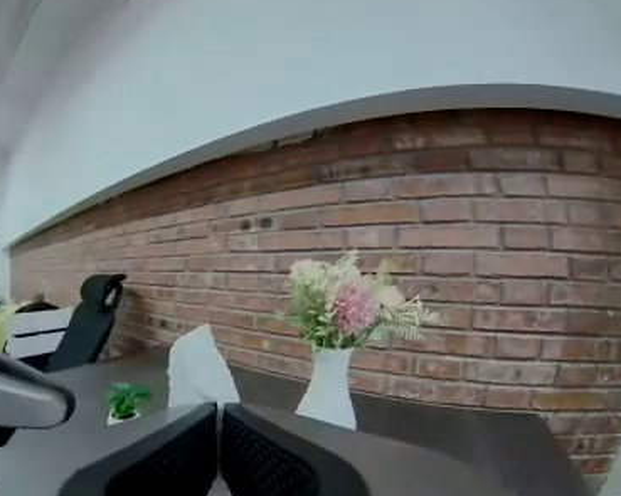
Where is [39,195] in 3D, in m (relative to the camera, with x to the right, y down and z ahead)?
(-1.954, -0.487, 1.196)

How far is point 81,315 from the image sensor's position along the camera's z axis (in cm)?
75.4

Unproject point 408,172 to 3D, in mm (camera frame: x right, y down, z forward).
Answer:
(241, -183, 638)

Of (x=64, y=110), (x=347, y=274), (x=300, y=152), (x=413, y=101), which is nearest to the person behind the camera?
(x=347, y=274)

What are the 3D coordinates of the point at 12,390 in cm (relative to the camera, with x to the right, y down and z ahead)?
(-16.4, 8.1, 6.4)

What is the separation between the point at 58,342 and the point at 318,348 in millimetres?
1384

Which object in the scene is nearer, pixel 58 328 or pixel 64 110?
pixel 58 328

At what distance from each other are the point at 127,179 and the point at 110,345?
866 millimetres

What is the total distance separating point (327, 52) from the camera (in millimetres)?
577

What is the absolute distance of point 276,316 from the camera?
0.71 meters

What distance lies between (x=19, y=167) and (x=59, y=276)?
181.5 cm

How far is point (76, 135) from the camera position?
101.6 centimetres

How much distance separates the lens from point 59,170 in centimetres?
106.8

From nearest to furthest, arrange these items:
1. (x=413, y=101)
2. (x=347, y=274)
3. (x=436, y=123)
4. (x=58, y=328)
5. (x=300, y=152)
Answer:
1. (x=347, y=274)
2. (x=413, y=101)
3. (x=436, y=123)
4. (x=300, y=152)
5. (x=58, y=328)

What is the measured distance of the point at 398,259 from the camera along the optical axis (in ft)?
2.06

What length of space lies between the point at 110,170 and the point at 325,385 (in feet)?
3.71

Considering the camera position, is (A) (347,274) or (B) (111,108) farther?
(B) (111,108)

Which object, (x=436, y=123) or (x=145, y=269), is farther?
(x=145, y=269)

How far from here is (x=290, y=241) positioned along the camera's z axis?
28.20 inches

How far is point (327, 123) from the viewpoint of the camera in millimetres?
640

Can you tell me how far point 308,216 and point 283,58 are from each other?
43.1 cm

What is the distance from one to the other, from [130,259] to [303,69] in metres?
1.00

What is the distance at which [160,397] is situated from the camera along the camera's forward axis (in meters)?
0.45
